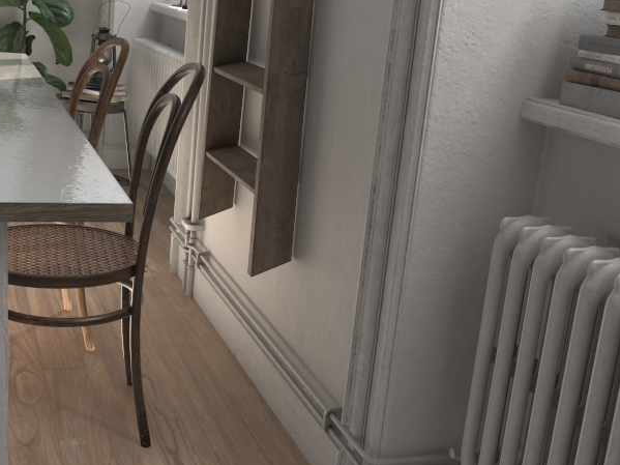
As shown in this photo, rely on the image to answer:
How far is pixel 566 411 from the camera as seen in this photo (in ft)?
4.93

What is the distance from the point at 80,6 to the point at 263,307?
3280mm

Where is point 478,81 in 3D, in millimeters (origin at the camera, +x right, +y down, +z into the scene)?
(320, -287, 1753)

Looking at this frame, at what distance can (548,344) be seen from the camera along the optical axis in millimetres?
1539

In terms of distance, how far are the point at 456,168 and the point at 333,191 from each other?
429 mm

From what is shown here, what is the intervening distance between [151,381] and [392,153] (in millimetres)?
1140

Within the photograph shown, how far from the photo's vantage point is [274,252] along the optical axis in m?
2.37

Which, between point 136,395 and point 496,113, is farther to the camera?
point 136,395

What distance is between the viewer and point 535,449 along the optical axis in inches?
62.3

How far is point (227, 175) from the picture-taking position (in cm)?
283

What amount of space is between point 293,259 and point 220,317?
65cm

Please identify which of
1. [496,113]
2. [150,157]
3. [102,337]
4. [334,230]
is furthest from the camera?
[150,157]

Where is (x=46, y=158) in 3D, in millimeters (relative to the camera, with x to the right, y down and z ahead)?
(-475, -132, 1635)

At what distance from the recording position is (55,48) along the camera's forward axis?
16.5 ft

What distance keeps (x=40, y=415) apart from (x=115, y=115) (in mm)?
3077

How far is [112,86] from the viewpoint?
255 cm

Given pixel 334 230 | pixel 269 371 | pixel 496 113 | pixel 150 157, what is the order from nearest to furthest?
pixel 496 113
pixel 334 230
pixel 269 371
pixel 150 157

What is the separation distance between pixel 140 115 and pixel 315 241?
107 inches

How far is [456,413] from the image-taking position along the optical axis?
1960 millimetres

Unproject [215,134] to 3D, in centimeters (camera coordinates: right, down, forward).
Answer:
(-29, -30, 278)

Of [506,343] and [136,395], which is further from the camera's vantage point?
[136,395]

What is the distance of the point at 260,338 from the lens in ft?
8.42

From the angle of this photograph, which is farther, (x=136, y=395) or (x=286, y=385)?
(x=286, y=385)
